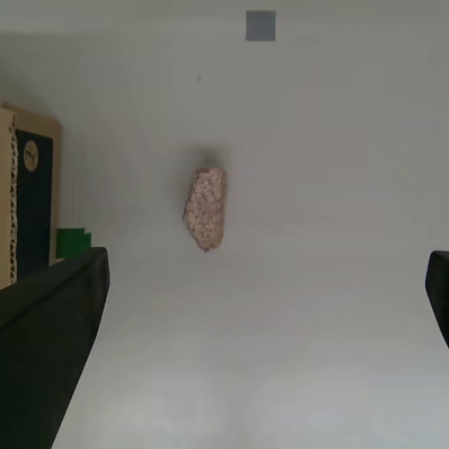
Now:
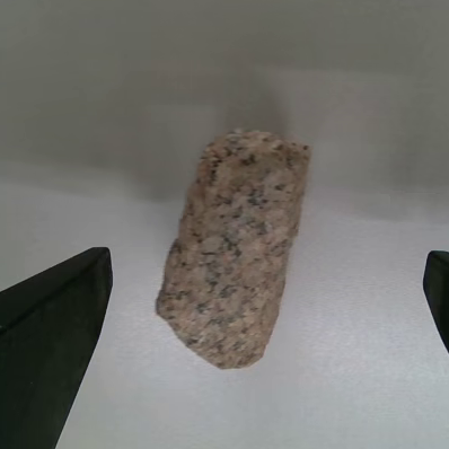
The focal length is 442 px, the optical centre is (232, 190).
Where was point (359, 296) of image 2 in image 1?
[252, 228]
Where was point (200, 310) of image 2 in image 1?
[196, 218]
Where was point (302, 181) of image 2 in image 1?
[224, 180]
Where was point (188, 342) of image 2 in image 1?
[192, 230]
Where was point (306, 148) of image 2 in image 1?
[224, 169]
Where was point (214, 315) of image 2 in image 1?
[200, 221]
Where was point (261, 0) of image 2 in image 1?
[209, 129]
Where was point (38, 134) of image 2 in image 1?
[135, 176]
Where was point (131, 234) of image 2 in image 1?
[168, 211]
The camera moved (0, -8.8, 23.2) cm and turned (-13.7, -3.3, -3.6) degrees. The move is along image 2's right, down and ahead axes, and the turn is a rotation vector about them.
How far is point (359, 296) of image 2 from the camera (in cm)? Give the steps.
Same point in image 1: (252, 228)
Lens distortion: small
Corrected for the turn = (252, 228) rotated by (13.7, 3.3, 3.6) degrees = (279, 124)
Disparity in y = 124 − 296 = -172 px
Pixels from centre = 124 − 190 = -66 px
Depth = (focal length × move down − pixels from centre × move ahead) / disparity = (442 × (-8.8) − (-66) × 23.2) / (-172) = (-3889.6 − (-1531.2)) / (-172) = -2358.4 / (-172) = 13.7 cm
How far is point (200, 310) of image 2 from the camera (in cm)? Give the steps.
Same point in image 1: (196, 218)
Lens distortion: small
Corrected for the turn = (196, 218) rotated by (13.7, 3.3, 3.6) degrees = (223, 110)
Disparity in y = 110 − 310 = -200 px
Pixels from centre = 110 − 190 = -80 px
Depth = (focal length × move down − pixels from centre × move ahead) / disparity = (442 × (-8.8) − (-80) × 23.2) / (-200) = (-3889.6 − (-1856)) / (-200) = -2033.6 / (-200) = 10.2 cm
